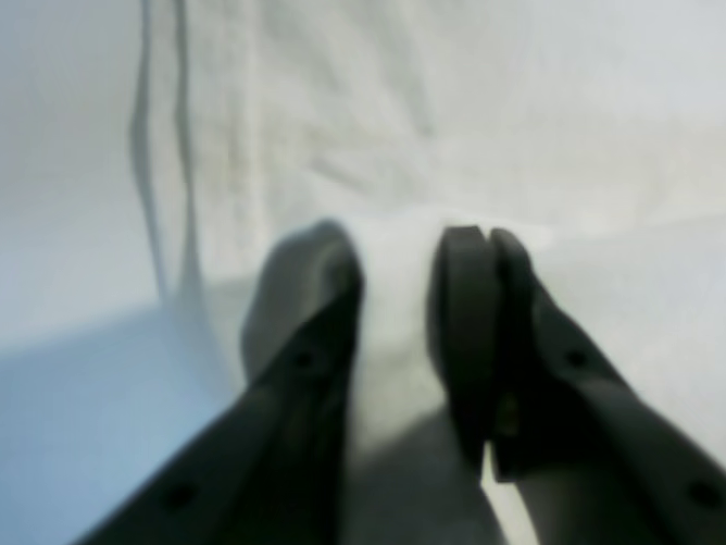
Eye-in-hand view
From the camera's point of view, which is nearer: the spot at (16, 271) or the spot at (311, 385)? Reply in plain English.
In the comparison between the spot at (16, 271) and the spot at (311, 385), the closer to the camera is the spot at (311, 385).
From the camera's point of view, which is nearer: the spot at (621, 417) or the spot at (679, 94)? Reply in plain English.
In the comparison between the spot at (621, 417) and the spot at (679, 94), the closer to the camera is the spot at (621, 417).
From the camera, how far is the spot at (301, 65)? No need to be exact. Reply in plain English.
Looking through the camera, the spot at (301, 65) is about 7 inches away.
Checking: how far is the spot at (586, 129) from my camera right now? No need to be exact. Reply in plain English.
From the lens, the spot at (586, 129) is about 7 inches away.
